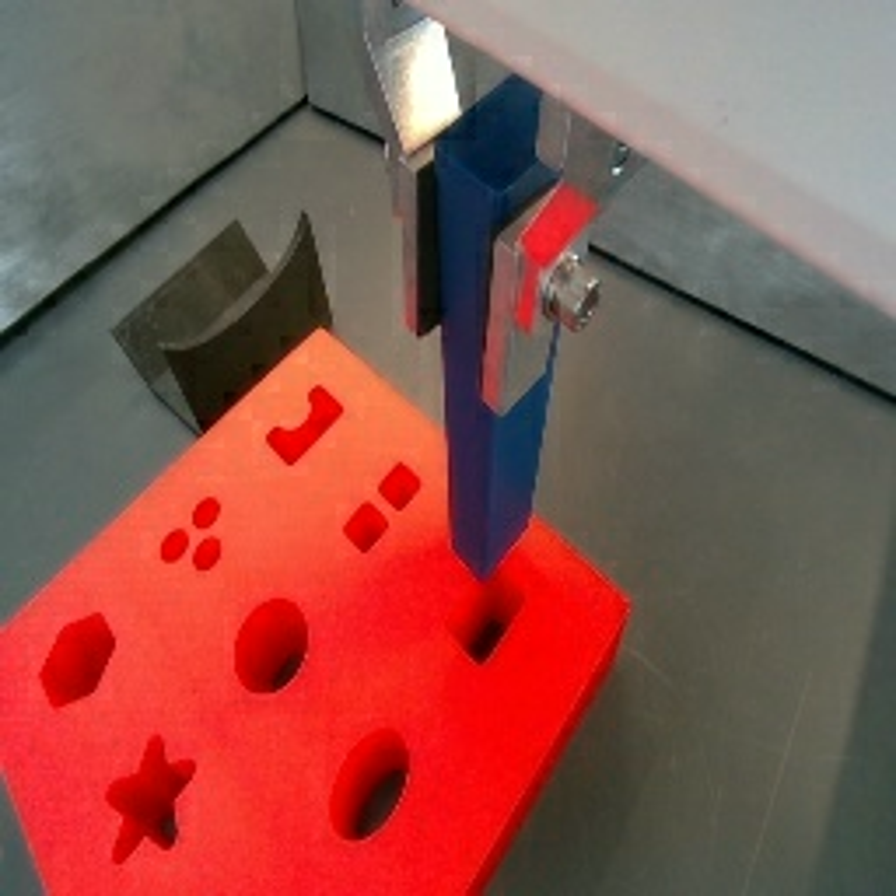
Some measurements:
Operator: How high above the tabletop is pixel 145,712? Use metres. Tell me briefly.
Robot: Relative to the tabletop, the height of pixel 145,712 is 0.05 m.
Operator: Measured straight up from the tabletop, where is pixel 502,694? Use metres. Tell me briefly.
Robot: Relative to the tabletop, the height of pixel 502,694 is 0.05 m.
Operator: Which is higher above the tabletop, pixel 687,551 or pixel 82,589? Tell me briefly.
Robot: The one that's higher is pixel 82,589.
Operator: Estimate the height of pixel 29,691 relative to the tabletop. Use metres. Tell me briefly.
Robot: Relative to the tabletop, the height of pixel 29,691 is 0.05 m.
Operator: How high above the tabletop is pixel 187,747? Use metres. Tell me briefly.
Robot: Measured up from the tabletop, pixel 187,747 is at 0.05 m.
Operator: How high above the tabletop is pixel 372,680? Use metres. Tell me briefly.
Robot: Pixel 372,680 is 0.05 m above the tabletop.
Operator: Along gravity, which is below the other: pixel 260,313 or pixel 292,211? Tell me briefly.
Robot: The one that's lower is pixel 292,211.
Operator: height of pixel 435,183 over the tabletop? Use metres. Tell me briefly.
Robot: Pixel 435,183 is 0.21 m above the tabletop.
